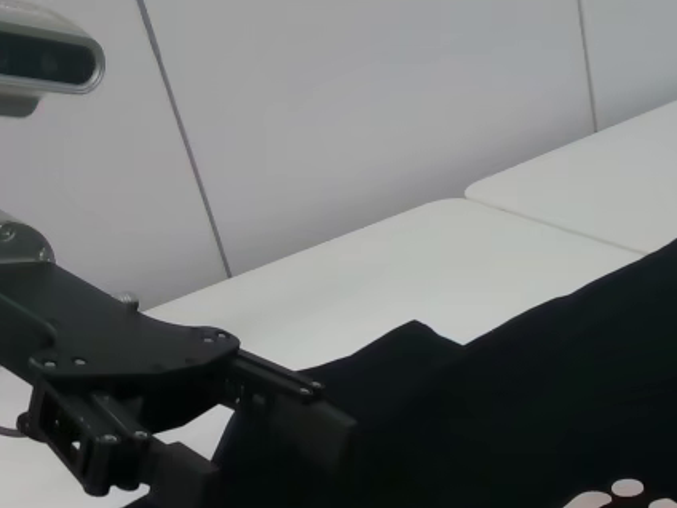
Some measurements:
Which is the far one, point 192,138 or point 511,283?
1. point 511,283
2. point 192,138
2
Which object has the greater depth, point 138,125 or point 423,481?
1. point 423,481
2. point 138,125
2
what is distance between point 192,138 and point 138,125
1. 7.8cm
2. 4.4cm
2
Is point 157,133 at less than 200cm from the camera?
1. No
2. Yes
2
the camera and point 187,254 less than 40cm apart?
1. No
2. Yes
1
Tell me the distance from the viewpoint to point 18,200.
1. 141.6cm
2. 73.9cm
2
